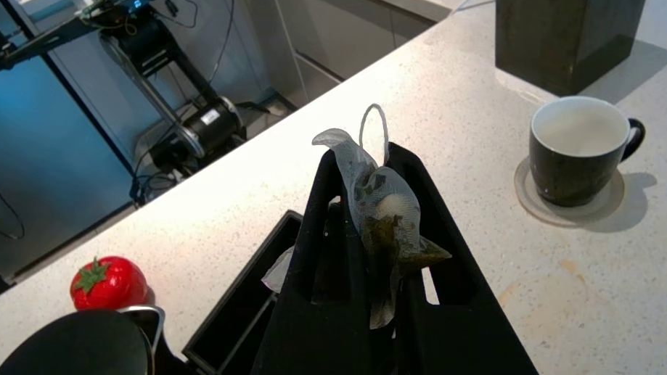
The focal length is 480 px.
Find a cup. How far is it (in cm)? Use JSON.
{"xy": [581, 138], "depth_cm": 46.7}
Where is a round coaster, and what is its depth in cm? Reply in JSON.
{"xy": [565, 216], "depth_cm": 51.0}
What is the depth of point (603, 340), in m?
0.423
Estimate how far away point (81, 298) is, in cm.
50.8
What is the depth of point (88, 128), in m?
1.635
